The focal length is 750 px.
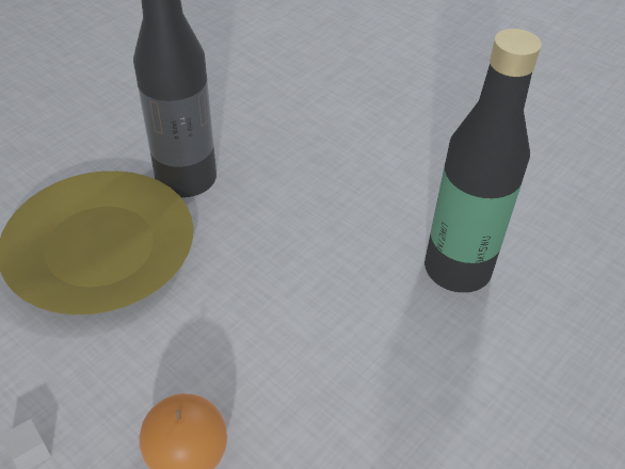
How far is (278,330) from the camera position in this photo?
0.614 m

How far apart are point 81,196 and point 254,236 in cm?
16.7

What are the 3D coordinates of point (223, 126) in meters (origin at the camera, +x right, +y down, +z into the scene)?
(-0.093, -0.113, 0.785)

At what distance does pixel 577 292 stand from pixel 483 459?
0.186 meters

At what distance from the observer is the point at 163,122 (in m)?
0.645

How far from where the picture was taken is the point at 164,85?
0.616m

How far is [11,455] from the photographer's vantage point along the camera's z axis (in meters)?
0.512

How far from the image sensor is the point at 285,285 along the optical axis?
2.118 feet

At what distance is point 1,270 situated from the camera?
0.630m

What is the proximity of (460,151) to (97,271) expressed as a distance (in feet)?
1.059

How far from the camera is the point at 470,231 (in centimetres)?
58.8

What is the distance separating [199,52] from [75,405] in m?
0.299

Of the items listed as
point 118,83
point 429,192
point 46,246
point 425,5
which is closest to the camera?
point 46,246

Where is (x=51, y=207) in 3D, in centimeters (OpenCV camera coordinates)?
(-24.0, -2.5, 68.6)

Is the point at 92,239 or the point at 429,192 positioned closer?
the point at 92,239

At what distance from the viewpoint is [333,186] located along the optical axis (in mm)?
729

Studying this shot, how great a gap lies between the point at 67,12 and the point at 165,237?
0.414m

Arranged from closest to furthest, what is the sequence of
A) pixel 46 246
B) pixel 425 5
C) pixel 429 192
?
pixel 46 246
pixel 429 192
pixel 425 5

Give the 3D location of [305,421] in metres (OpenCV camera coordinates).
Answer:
(-0.005, 0.140, 0.560)

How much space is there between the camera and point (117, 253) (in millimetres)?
660

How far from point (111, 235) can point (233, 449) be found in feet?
0.781

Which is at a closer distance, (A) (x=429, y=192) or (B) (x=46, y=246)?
(B) (x=46, y=246)
